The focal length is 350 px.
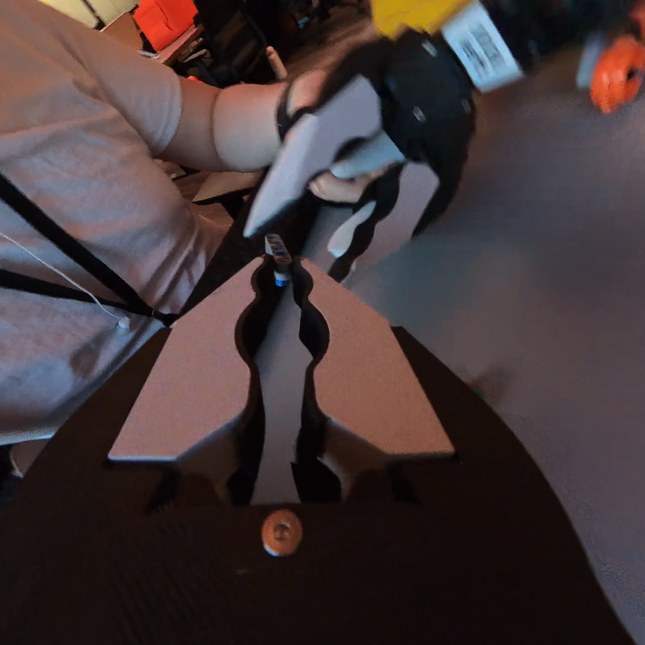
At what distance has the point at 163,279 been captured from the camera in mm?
348

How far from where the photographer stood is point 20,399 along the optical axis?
0.888ft

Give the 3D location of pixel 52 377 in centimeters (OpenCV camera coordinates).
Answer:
(-23.1, 4.6, 27.9)

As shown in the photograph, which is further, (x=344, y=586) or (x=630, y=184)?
(x=630, y=184)

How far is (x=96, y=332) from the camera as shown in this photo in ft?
0.977

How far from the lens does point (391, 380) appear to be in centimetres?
8.3

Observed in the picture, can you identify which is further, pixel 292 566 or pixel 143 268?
pixel 143 268

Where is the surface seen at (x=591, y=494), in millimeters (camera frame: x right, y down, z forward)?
(99, 63, 148)

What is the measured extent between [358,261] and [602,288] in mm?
119

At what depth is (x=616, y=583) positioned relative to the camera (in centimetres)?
13.5

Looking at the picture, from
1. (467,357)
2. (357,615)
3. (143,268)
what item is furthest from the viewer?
(143,268)

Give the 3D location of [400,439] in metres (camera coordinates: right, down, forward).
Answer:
(0.014, 0.022, 0.071)

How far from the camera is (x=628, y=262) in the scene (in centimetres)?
18.5

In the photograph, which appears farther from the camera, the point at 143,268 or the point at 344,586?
the point at 143,268

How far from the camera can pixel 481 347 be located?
194 mm

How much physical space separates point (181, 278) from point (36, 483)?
339mm

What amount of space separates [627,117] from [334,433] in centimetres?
28.9

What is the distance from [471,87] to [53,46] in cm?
35.9

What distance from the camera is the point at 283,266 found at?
13.5 cm

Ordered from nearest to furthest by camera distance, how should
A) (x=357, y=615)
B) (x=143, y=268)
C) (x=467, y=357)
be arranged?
(x=357, y=615)
(x=467, y=357)
(x=143, y=268)

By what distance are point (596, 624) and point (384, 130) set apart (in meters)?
0.208

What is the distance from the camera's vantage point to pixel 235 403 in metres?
0.074

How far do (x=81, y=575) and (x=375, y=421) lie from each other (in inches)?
2.06
